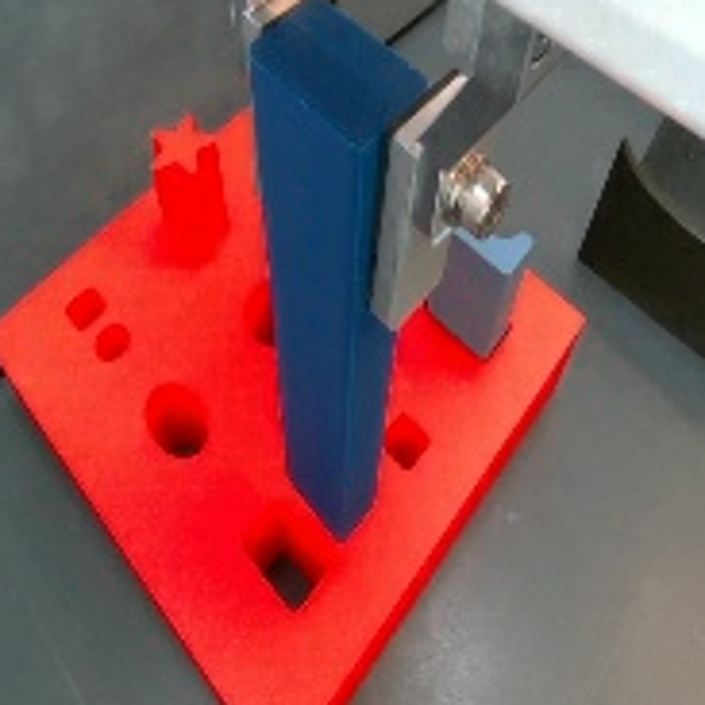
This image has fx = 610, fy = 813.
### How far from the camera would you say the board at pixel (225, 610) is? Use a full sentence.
The distance from the camera to the board at pixel (225, 610) is 25.4 centimetres.

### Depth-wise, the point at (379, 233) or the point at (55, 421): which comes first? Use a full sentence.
For the point at (379, 233) versus the point at (55, 421), closer to the camera is the point at (379, 233).

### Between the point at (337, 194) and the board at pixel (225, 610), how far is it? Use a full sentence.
Going straight from the board at pixel (225, 610) to the point at (337, 194) covers 17.2 centimetres.

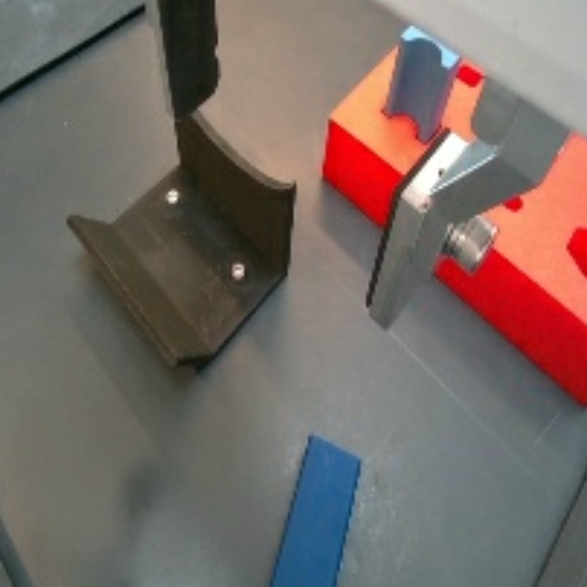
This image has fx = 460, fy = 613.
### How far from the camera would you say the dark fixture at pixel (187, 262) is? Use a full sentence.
The distance from the camera to the dark fixture at pixel (187, 262) is 33.3 centimetres.

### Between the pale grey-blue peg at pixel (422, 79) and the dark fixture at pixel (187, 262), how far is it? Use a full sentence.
Going straight from the dark fixture at pixel (187, 262) to the pale grey-blue peg at pixel (422, 79) covers 19.8 centimetres.

